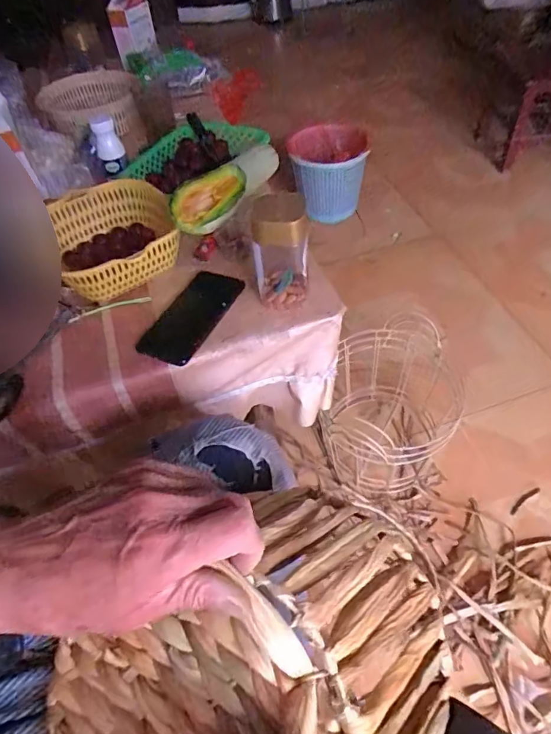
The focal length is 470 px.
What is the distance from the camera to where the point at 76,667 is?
1.111 feet

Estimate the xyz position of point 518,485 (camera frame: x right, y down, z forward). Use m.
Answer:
(0.471, 0.229, 0.895)

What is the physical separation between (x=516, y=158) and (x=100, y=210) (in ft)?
4.92

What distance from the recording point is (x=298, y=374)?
67.6 centimetres

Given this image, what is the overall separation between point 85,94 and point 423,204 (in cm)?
91.5

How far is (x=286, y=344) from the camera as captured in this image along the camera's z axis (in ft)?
2.07

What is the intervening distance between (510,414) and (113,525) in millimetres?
938

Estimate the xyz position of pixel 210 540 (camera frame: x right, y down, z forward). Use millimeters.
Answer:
(-33, 88, 247)

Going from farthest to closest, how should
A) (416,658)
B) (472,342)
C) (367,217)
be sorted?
1. (367,217)
2. (472,342)
3. (416,658)

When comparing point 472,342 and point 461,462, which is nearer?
point 461,462

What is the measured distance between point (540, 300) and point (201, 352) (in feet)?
3.85

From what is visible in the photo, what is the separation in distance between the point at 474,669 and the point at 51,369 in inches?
29.10

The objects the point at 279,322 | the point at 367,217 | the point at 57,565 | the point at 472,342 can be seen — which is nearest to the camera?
the point at 57,565

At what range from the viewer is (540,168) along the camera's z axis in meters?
1.60

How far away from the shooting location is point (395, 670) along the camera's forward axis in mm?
289

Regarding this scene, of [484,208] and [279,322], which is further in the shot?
[484,208]

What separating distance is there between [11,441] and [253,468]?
1.046ft

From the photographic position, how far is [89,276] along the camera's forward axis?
24.24 inches

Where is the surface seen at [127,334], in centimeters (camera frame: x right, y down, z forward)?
(-19.1, -4.3, 62.4)

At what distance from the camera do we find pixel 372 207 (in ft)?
4.54

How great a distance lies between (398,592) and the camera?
1.148ft

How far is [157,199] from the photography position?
0.73m

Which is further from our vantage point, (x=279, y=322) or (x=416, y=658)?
(x=279, y=322)
